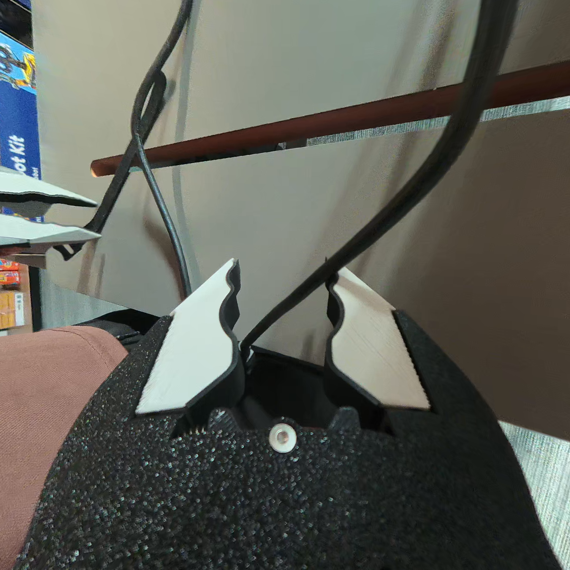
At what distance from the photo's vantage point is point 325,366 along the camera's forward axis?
7.8 centimetres

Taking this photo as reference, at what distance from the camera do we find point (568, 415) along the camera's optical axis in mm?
118

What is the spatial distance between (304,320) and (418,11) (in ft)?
0.64

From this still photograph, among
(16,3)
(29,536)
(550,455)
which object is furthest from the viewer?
(550,455)

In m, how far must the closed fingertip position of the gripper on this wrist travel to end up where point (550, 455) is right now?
0.99

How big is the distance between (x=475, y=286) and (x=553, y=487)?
979mm

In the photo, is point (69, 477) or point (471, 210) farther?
point (471, 210)

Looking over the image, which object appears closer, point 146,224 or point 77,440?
point 77,440

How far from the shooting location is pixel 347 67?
6.04 inches

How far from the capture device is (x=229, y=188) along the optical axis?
20.6 cm

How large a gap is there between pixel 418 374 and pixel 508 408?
10.8 cm

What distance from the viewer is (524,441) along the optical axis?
2.204 ft

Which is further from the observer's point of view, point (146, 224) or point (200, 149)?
point (146, 224)

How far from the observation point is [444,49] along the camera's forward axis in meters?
0.13

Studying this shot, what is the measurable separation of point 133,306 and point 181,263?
0.11 m

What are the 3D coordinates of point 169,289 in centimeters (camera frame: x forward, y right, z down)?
(25.4, -12.3, 0.4)

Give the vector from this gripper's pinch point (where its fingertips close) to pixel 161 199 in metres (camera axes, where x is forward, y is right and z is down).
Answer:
(0.071, -0.115, -0.065)

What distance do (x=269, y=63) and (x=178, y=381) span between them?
0.733 ft

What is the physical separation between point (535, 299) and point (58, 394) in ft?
1.01

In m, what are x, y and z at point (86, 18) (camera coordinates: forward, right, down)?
(0.283, -0.235, -0.316)

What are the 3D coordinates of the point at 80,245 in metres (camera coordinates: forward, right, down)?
(0.310, -0.265, -0.052)

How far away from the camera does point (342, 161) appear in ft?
0.53

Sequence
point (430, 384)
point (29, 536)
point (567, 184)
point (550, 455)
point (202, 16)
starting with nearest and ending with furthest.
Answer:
1. point (29, 536)
2. point (430, 384)
3. point (567, 184)
4. point (202, 16)
5. point (550, 455)

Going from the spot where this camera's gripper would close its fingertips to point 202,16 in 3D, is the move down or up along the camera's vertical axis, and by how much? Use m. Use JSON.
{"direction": "up", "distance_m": 0.215}

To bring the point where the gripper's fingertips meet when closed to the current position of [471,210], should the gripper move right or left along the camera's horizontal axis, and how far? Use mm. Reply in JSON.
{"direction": "right", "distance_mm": 102}

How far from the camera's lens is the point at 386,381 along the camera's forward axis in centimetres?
6.8

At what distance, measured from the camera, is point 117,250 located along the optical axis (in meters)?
0.29
